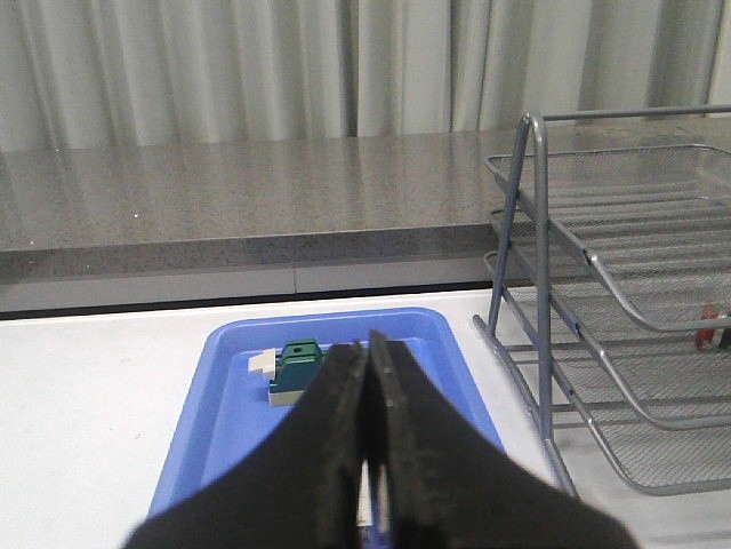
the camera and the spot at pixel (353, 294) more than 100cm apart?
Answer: No
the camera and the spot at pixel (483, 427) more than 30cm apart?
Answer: Yes
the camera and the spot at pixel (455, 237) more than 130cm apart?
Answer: No
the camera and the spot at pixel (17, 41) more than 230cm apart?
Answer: No
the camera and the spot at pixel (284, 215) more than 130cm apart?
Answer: No
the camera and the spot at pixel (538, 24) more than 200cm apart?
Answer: No
